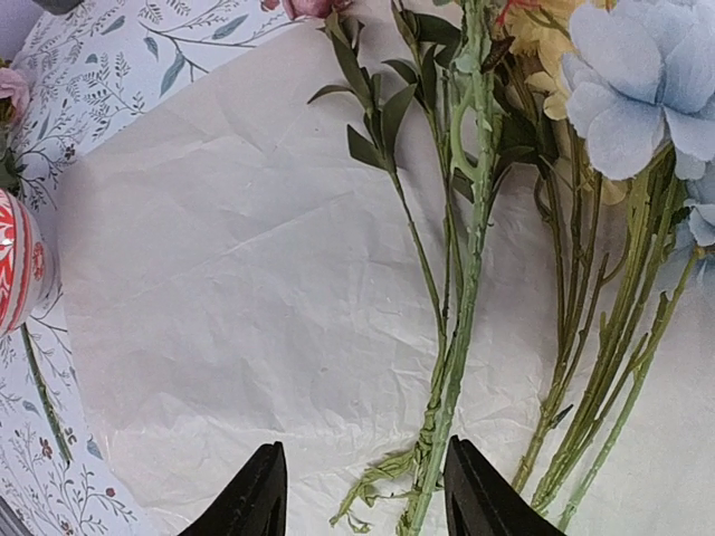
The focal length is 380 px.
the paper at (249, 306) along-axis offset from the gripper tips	4 inches
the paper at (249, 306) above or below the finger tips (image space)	above
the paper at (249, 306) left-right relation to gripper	left
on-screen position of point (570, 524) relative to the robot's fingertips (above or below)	below
